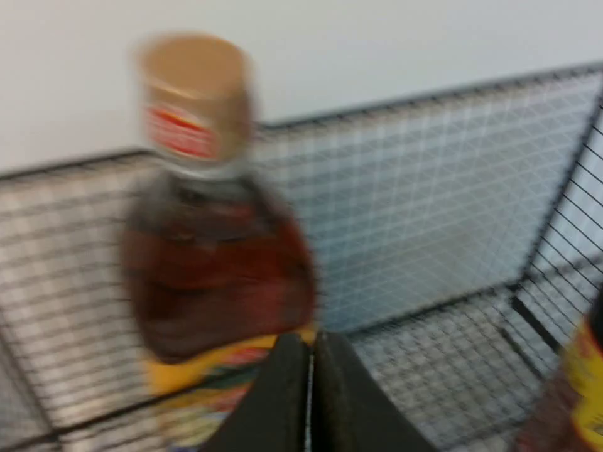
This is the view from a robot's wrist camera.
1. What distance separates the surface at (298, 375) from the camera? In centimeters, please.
9.5 centimeters
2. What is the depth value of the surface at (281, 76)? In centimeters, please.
29.4 centimeters
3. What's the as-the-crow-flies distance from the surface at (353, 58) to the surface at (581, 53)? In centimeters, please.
17.3 centimeters
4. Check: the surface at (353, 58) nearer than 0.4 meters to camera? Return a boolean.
True
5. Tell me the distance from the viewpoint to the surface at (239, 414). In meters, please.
0.083 meters
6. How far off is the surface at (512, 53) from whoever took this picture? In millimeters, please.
350 millimeters
